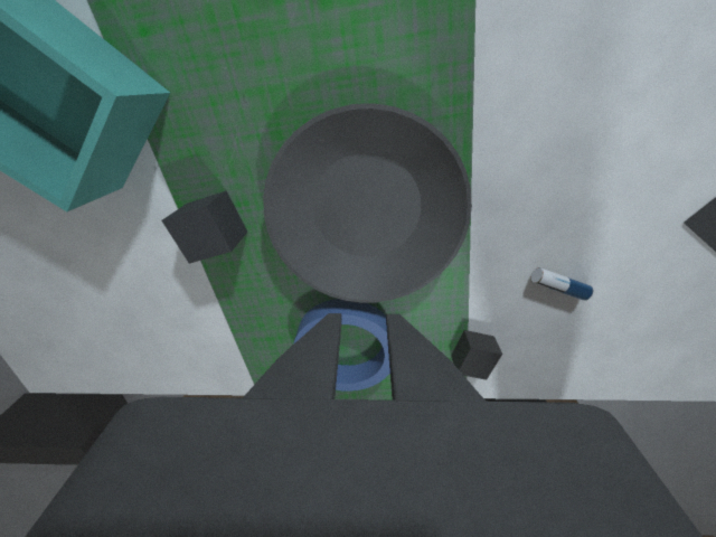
To center the gripper's aim on the block @ (477, 355), which vertical direction in the camera picture? down
To center the gripper's aim on the roll of tape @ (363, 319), which vertical direction in the camera picture? down
To center the gripper's aim on the bin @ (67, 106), which vertical direction in the camera picture? up
Tell me whether the jaws would still fall short of the block @ (477, 355) once pushed 9 inches along their axis. no
In the image from the wrist camera, what shift lines the gripper up on point (303, 190)? In inches, please. 2 to the left and 0 up
Is the bin sitting left or right of the fingertips? left
Along the hand's own axes, what displacement gets it to the plate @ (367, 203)? In inches, please. 0 to the right, 0 up and 5 forward
How far must the end effector move forward until its tips are level with the roll of tape? In inches, please. Number only. 5
